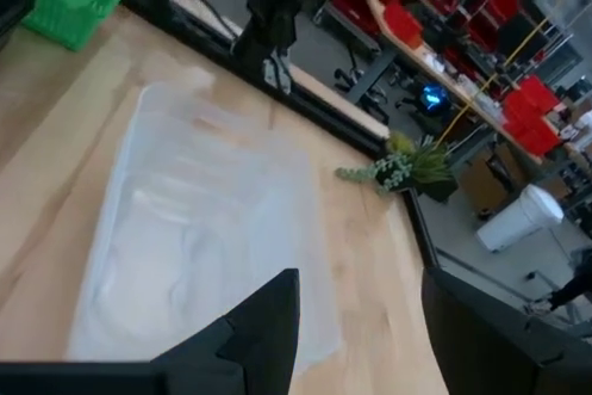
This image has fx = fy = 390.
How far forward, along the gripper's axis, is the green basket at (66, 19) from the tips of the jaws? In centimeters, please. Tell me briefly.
That'd be 33.6 centimetres.
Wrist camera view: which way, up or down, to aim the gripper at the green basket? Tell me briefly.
Shift up, then it points at the green basket.
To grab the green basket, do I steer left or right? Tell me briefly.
I'm going with left.
